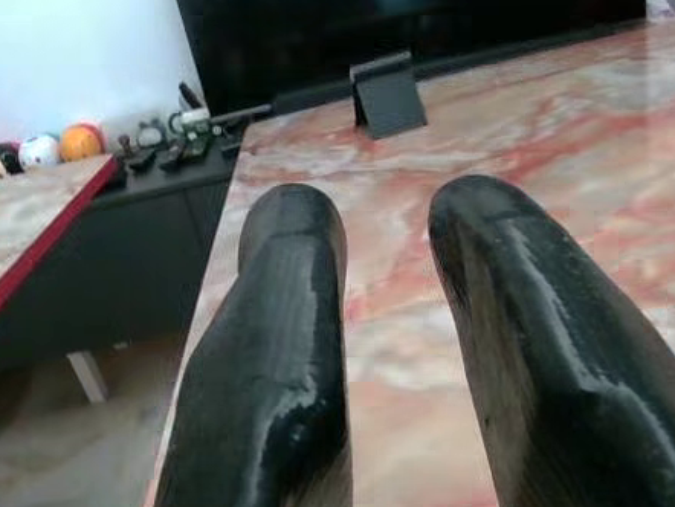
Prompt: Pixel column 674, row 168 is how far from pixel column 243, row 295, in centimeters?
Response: 44.5 centimeters

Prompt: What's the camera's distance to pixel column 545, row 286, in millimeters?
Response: 68 millimeters

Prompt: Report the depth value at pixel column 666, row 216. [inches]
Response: 14.8 inches

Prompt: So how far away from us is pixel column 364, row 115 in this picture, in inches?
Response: 28.3 inches

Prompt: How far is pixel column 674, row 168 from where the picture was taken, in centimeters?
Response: 43.6 centimeters

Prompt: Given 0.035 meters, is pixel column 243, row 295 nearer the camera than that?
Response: no

